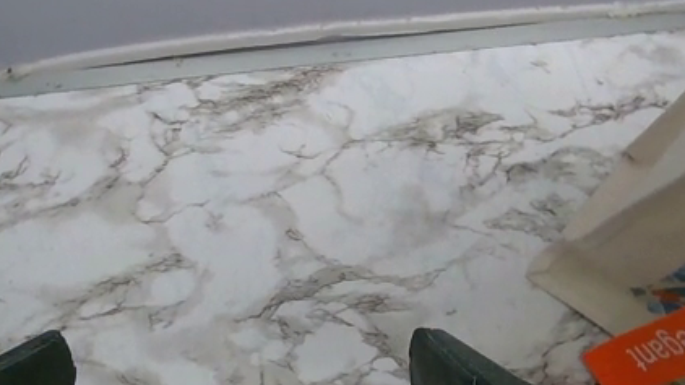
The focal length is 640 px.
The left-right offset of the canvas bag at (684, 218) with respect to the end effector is 0.229 m to the right.
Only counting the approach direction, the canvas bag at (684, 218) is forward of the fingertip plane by 0.150 m.
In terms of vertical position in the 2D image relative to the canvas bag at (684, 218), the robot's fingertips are further down.
